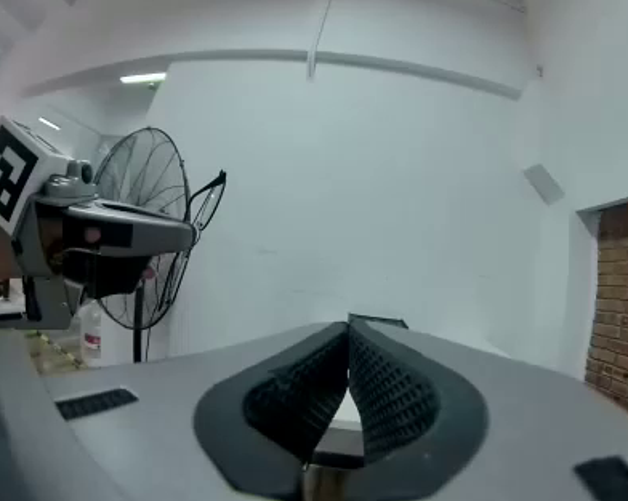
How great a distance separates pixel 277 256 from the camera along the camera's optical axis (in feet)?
3.89

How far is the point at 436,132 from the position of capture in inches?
41.41

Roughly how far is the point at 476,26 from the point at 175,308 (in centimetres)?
255.3

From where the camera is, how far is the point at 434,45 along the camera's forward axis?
0.98 metres

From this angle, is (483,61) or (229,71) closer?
(483,61)

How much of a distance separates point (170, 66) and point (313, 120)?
1.25 m

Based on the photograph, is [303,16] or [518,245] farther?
[303,16]

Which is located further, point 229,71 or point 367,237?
point 229,71

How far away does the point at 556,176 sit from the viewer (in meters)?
0.82

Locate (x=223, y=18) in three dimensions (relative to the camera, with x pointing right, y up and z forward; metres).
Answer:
(-0.728, 1.617, 1.211)

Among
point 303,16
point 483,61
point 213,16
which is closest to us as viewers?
point 483,61

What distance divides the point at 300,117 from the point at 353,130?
30.1 cm

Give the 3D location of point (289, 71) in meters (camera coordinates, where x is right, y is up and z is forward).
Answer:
(-0.176, 1.044, 1.179)

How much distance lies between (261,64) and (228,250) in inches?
44.61

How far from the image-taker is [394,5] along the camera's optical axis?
39.81 inches

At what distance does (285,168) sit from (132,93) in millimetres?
1778

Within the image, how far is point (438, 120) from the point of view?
3.440 ft

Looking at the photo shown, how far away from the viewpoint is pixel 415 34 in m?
1.00

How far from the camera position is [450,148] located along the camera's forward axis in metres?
1.04

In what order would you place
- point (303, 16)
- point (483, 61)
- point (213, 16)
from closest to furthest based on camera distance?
1. point (483, 61)
2. point (303, 16)
3. point (213, 16)

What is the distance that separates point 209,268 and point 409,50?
1.66 metres

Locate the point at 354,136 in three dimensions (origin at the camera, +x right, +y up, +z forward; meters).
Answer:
(0.203, 0.577, 1.122)

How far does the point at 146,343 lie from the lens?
1.33 m
